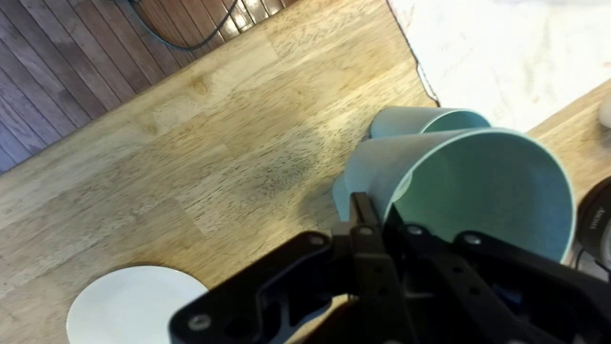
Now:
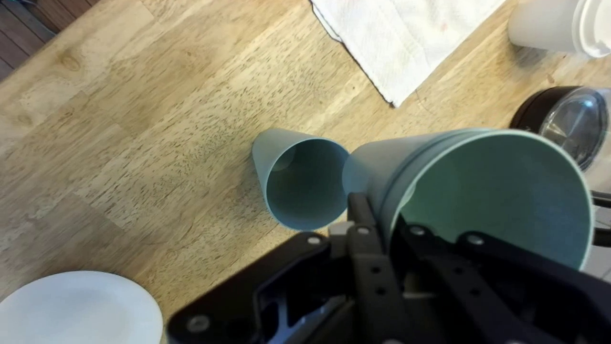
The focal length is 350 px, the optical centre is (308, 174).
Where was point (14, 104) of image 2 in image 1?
[147, 115]
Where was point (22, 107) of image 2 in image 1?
[153, 119]
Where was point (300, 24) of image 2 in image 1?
[401, 79]
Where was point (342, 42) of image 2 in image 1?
[436, 100]
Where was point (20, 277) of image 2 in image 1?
[112, 262]
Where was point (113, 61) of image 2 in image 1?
[235, 90]
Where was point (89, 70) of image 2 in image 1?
[213, 95]
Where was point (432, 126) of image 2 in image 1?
hidden
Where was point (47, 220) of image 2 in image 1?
[146, 217]
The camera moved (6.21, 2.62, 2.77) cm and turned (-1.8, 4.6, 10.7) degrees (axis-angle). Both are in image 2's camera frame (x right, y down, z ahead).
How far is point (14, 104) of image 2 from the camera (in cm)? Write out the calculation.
Match in image 1: (147, 115)
Lens distortion: small
Corrected for the turn = (147, 115) rotated by (1.8, -4.6, -10.7) degrees = (101, 136)
Parallax in x = 101 - 14 = 87 px
Pixels from centre = 101 - 308 = -207 px
Depth = (focal length × move right - pixels from centre × move ahead) / parallax = (350 × 6.21 - (-207) × 2.77) / 87 = (2173.5 - (-573.39)) / 87 = 2746.89 / 87 = 31.6 cm
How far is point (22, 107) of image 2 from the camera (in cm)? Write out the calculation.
Match in image 1: (153, 119)
Lens distortion: small
Corrected for the turn = (153, 119) rotated by (1.8, -4.6, -10.7) degrees = (108, 139)
Parallax in x = 108 - 22 = 86 px
Pixels from centre = 108 - 308 = -200 px
Depth = (focal length × move right - pixels from centre × move ahead) / parallax = (350 × 6.21 - (-200) × 2.77) / 86 = (2173.5 - (-554)) / 86 = 2727.5 / 86 = 31.7 cm
